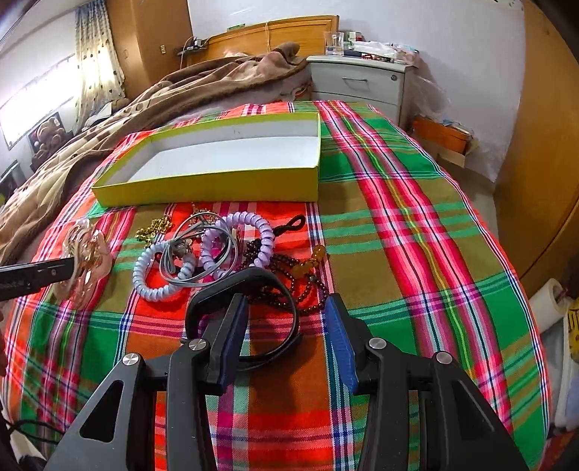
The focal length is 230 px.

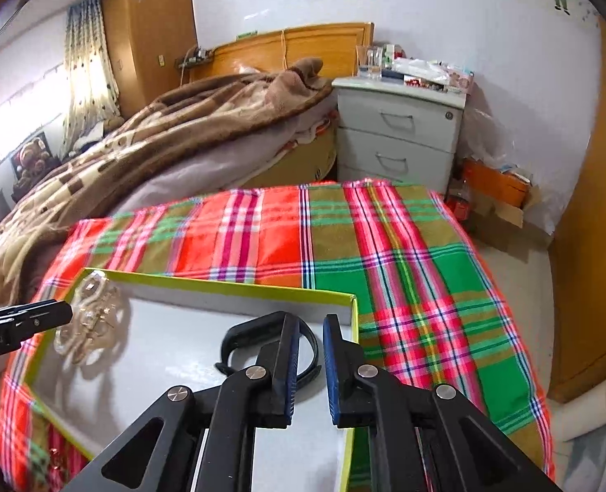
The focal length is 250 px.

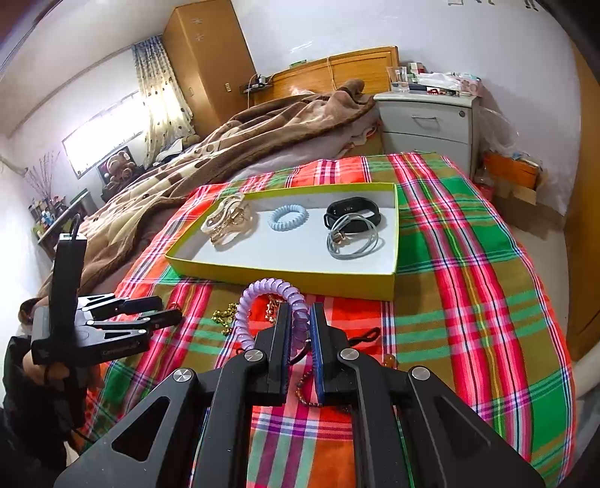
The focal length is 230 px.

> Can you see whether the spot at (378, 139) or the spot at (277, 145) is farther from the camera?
The spot at (378, 139)
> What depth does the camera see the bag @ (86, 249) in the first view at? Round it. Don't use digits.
Fourteen centimetres
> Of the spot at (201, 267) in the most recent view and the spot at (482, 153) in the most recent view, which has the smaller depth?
The spot at (201, 267) in the most recent view
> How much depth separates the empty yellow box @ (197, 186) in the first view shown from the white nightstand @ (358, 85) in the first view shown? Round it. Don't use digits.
Fifty-four centimetres
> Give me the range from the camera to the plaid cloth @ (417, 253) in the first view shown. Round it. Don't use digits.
Fifteen centimetres
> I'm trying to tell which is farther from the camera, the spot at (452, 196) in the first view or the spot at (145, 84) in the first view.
The spot at (145, 84) in the first view
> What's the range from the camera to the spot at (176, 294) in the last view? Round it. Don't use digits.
Twenty-six centimetres
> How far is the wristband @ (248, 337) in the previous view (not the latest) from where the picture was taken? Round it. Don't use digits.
Sixteen centimetres
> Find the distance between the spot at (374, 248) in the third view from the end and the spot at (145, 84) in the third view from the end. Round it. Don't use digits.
Two hundred thirty-one centimetres
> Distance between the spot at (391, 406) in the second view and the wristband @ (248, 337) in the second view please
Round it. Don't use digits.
Twelve centimetres
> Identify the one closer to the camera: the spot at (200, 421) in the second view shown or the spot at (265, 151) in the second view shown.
The spot at (200, 421) in the second view shown
